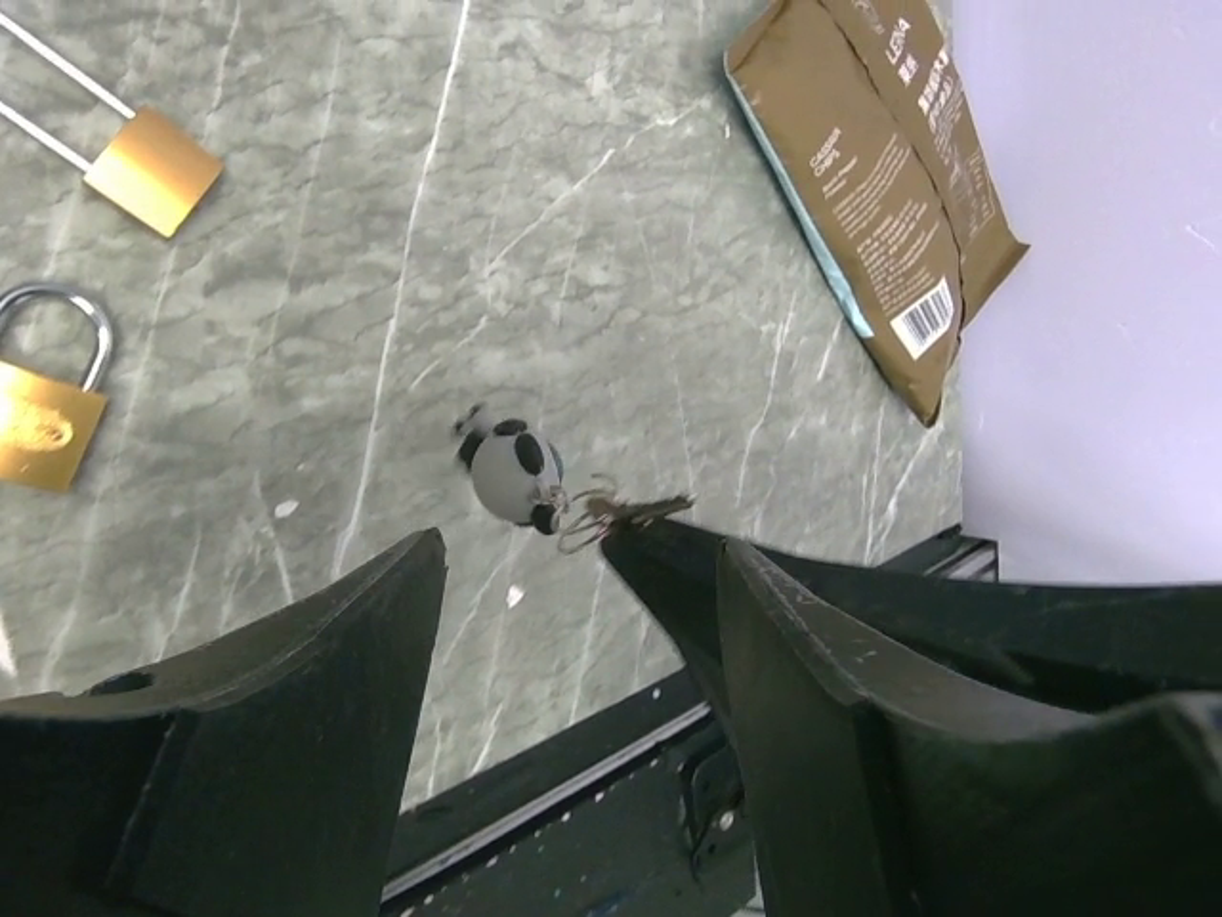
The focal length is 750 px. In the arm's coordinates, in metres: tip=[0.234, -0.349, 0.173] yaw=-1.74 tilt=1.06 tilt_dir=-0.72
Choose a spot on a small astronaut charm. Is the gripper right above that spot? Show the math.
Small astronaut charm: at (520, 457)
Going straight down, the gripper lands at: (295, 495)
Error right in the picture ≈ 0.020 m
Error up in the picture ≈ 0.018 m
Picture right, in the arm's axes = (cos(yaw), sin(yaw)) = (cos(-1.74), sin(-1.74)) = (-0.168, -0.986)
Picture up, in the arm's axes = (-sin(yaw), cos(yaw)) = (0.986, -0.168)
Move = error right * picture right + error up * picture up = 0.020 * (-0.168, -0.986) + 0.018 * (0.986, -0.168) = (0.014, -0.023) m
Target = tip + move = (0.234, -0.349) + (0.014, -0.023) = (0.248, -0.372) m
Length of the move = sqrt(0.014^2 + (-0.023)^2) = 0.027 m
Lined up (within 0.02 m)? 0.027 >= 0.02, so no
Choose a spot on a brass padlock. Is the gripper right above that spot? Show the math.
Brass padlock: at (48, 415)
Going straight down, the gripper lands at: (295, 495)
Error right in the picture ≈ -0.072 m
Error up in the picture ≈ 0.027 m
Picture right, in the arm's axes = (cos(yaw), sin(yaw)) = (cos(-1.74), sin(-1.74)) = (-0.168, -0.986)
Picture up, in the arm's axes = (-sin(yaw), cos(yaw)) = (0.986, -0.168)
Move = error right * picture right + error up * picture up = -0.072 * (-0.168, -0.986) + 0.027 * (0.986, -0.168) = (0.039, 0.066) m
Target = tip + move = (0.234, -0.349) + (0.039, 0.066) = (0.273, -0.283) m
Length of the move = sqrt(0.039^2 + 0.066^2) = 0.077 m
Lined up (within 0.02 m)? 0.077 >= 0.02, so no
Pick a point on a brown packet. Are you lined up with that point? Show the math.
Brown packet: at (850, 96)
Going straight down, the gripper lands at: (295, 495)
Error right in the picture ≈ 0.287 m
Error up in the picture ≈ 0.211 m
Picture right, in the arm's axes = (cos(yaw), sin(yaw)) = (cos(-1.74), sin(-1.74)) = (-0.168, -0.986)
Picture up, in the arm's axes = (-sin(yaw), cos(yaw)) = (0.986, -0.168)
Move = error right * picture right + error up * picture up = 0.287 * (-0.168, -0.986) + 0.211 * (0.986, -0.168) = (0.160, -0.318) m
Target = tip + move = (0.234, -0.349) + (0.160, -0.318) = (0.394, -0.667) m
Length of the move = sqrt(0.160^2 + (-0.318)^2) = 0.356 m
Lined up (within 0.02 m)? 0.356 >= 0.02, so no
